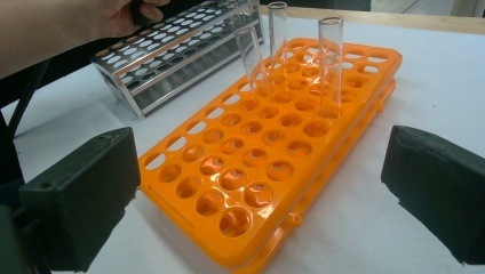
camera frame is x right, y down, z forward. where is the test tube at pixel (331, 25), in cm?
(5.5, -6.9, 15.3)

